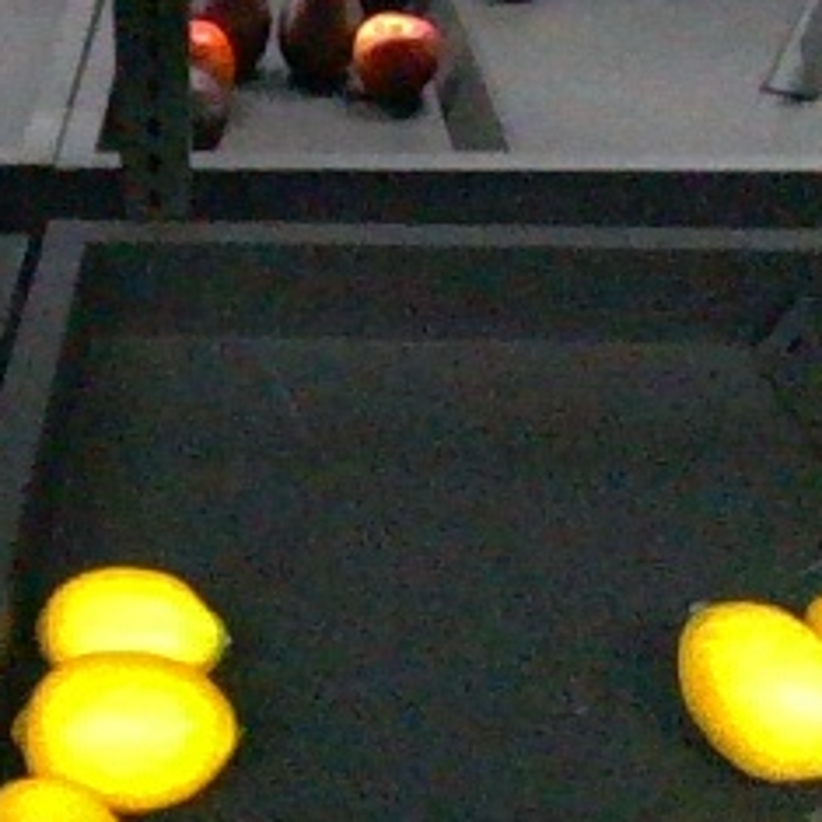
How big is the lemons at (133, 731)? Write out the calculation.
True span ≈ 8.4 cm
Edge pixels: (37, 687), (218, 770)
Span in the image = √((218 − 37)² + (770 − 687)²) = 199 px
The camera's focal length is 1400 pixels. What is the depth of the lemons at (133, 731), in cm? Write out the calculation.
Depth = focal length × true span ÷ span in the image = 1400 × 8.4 ÷ 199 = 59.1 cm
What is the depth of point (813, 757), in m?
0.580
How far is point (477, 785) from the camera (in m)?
0.606
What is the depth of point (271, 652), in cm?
67.6
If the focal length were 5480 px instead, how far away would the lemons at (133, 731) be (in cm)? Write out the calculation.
Depth = focal length × true span ÷ span in the image = 5480 × 8.4 ÷ 199 = 231.3 cm
